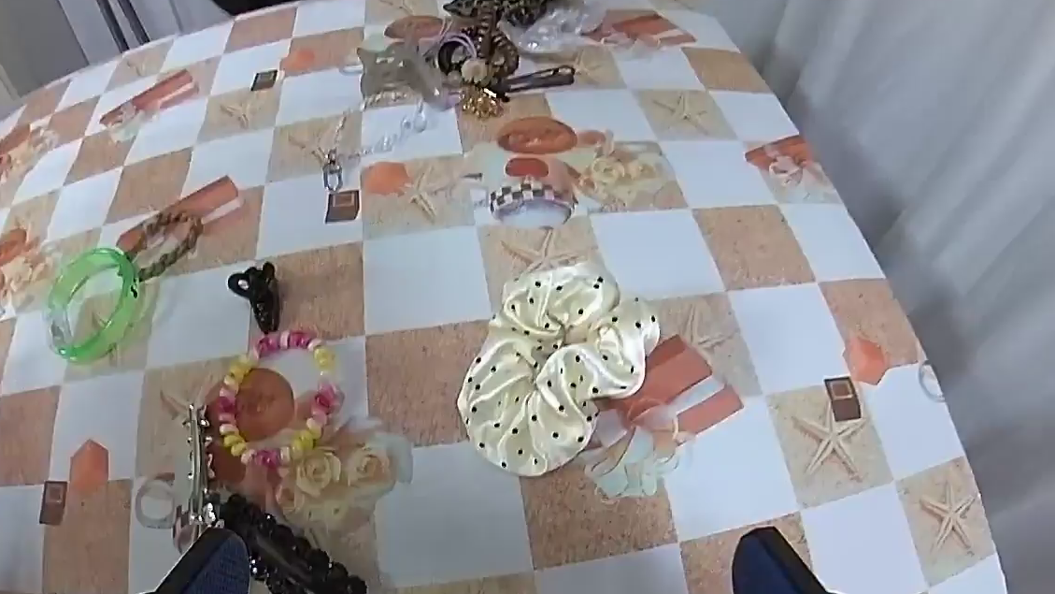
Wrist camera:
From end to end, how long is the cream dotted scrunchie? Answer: 9.8 centimeters
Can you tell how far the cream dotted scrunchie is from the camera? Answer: 24.2 centimeters
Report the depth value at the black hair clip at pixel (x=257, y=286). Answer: 28.3 centimeters
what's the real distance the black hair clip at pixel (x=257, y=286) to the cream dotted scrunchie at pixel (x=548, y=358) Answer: 15.7 centimeters
